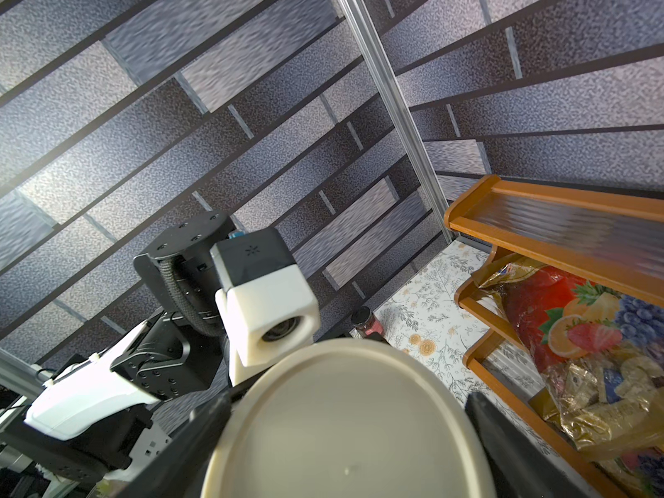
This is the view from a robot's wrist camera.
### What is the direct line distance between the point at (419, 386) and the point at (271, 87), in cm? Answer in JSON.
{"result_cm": 65.6}

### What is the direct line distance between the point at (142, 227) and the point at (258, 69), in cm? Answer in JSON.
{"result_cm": 39.6}

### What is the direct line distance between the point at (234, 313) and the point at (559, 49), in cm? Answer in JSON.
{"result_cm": 49.7}

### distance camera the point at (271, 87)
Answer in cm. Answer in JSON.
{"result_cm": 60.7}

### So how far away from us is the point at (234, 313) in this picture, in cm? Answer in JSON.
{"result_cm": 11.2}

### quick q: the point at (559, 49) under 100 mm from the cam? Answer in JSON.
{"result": false}

